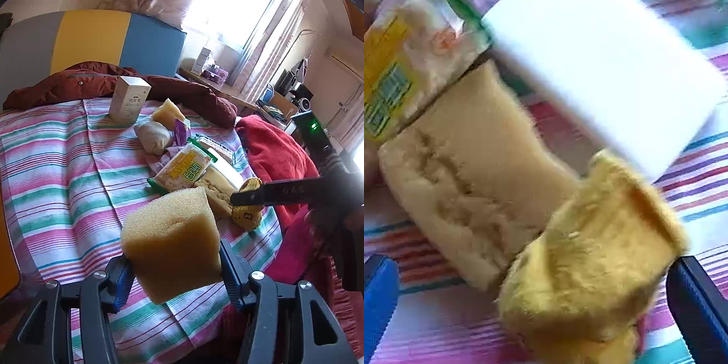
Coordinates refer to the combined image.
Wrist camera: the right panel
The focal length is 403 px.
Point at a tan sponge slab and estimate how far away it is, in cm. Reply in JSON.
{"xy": [467, 167], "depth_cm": 14.7}
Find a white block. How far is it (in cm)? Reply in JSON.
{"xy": [605, 63], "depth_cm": 15.3}
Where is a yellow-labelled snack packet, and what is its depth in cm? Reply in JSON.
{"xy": [396, 89], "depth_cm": 15.6}
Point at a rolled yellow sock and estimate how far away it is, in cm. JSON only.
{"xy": [586, 272], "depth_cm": 10.2}
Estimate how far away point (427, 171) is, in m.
0.150
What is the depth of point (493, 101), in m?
0.150
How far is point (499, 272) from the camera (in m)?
0.142
